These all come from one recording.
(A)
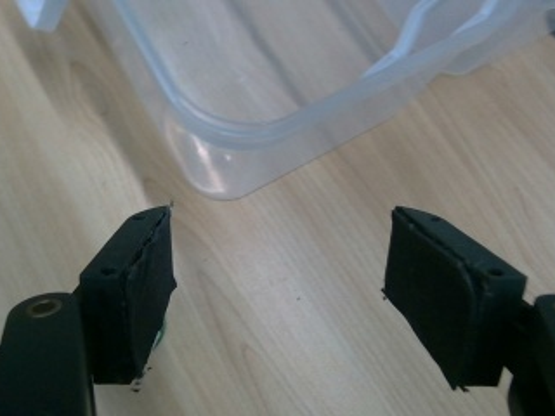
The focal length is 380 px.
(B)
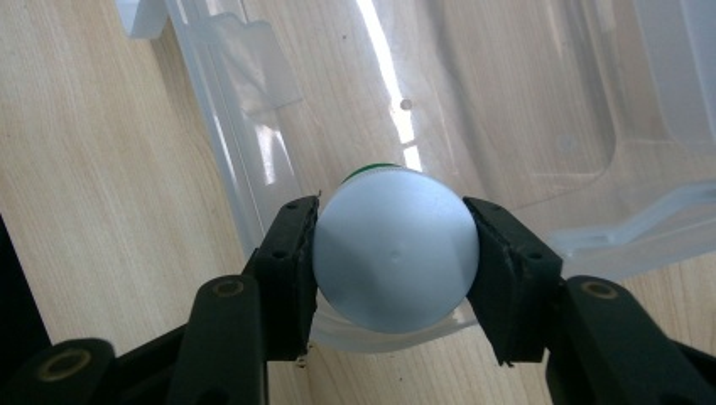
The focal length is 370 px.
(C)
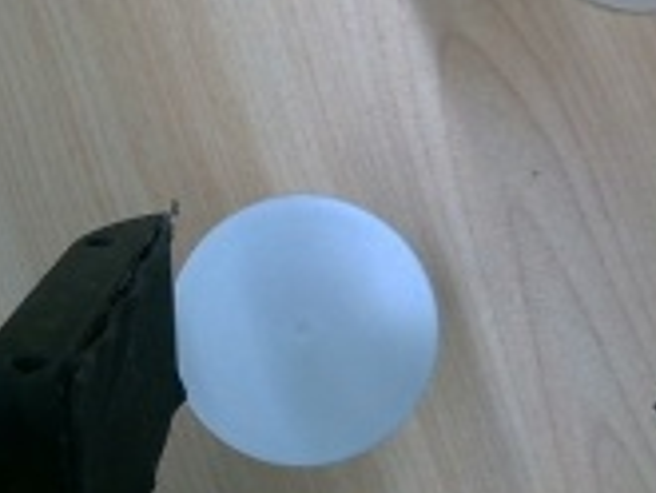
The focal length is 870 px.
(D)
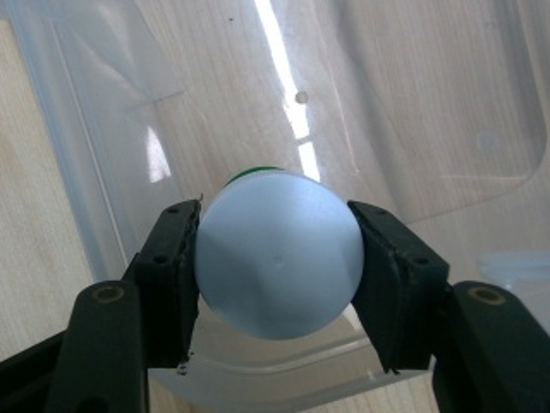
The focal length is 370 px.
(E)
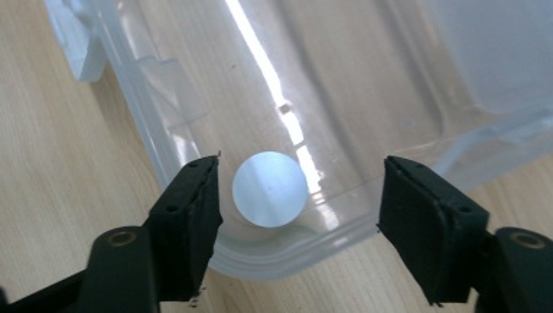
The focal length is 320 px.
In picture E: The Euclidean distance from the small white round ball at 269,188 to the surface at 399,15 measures 0.177 meters.
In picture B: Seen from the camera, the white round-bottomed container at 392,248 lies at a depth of 0.085 meters.
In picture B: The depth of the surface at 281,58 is 0.194 meters.
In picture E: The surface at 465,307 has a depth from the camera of 0.220 meters.
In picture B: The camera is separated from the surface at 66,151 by 0.194 meters.
